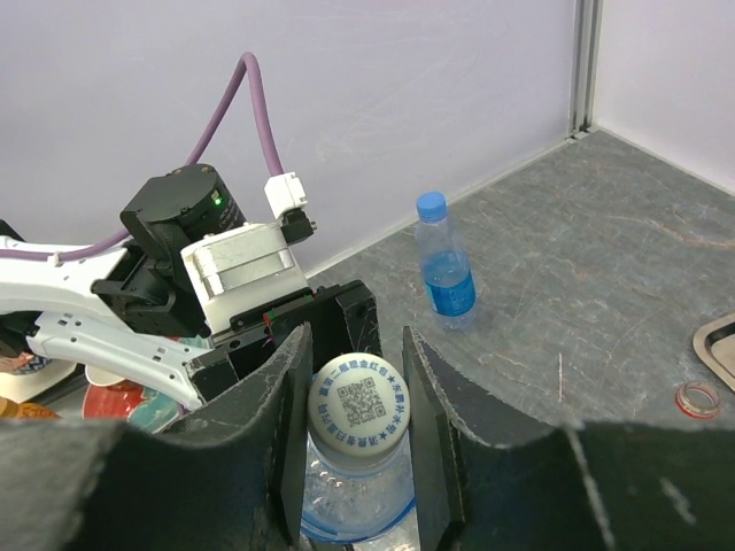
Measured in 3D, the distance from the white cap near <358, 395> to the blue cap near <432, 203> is 40.8cm.
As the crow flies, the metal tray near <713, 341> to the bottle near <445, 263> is 33.1cm.
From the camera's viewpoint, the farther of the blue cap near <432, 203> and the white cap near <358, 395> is the blue cap.
